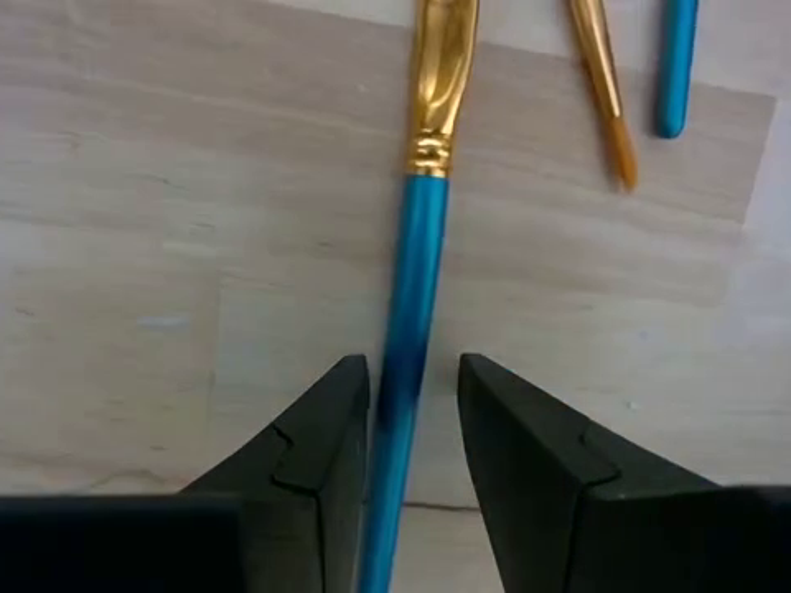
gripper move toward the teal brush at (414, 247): left: 3 millimetres / up: 29 millimetres / back: 1 millimetre
